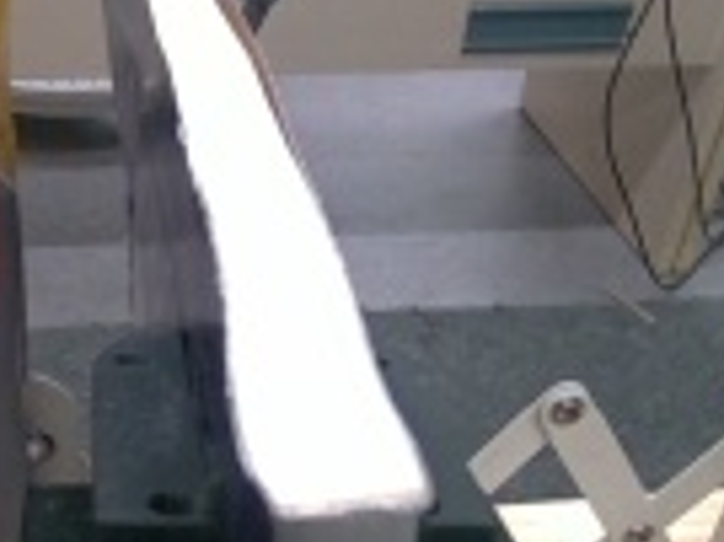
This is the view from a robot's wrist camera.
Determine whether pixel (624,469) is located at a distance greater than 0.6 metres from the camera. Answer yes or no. No
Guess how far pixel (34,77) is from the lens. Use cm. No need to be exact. Roughly 144 centimetres
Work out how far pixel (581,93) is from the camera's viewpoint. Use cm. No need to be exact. Roughly 173 centimetres
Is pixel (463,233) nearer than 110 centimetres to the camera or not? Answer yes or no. No
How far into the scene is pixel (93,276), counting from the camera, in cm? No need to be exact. Roughly 167 centimetres
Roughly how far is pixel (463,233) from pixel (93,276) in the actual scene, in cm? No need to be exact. Roughly 59 centimetres
